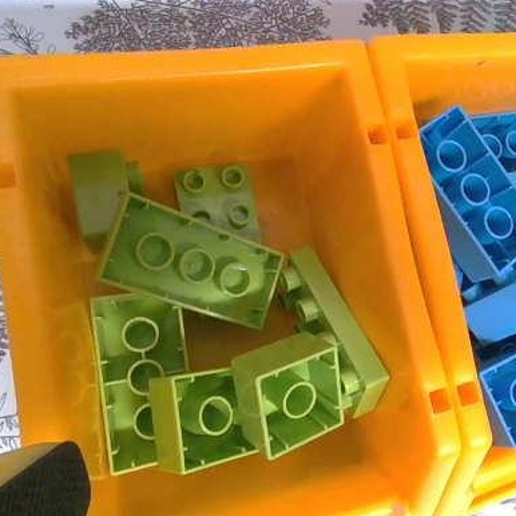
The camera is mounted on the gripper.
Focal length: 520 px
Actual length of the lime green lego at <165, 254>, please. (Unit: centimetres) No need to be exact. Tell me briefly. Maybe 6 cm.
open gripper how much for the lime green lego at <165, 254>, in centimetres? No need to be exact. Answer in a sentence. It's about 3 cm across.
